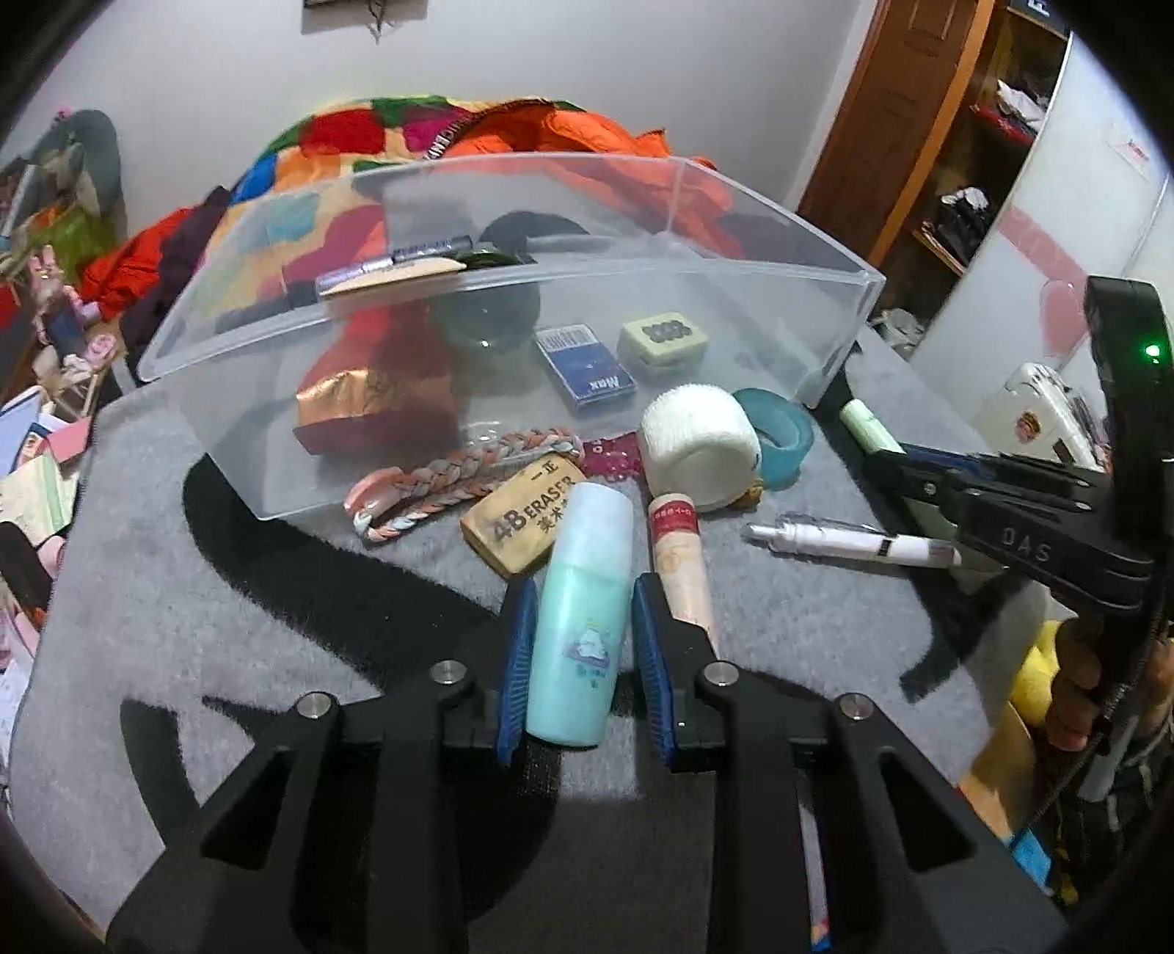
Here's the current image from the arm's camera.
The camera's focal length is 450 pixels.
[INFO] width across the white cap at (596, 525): 2 centimeters
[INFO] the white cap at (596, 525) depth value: 12 centimeters
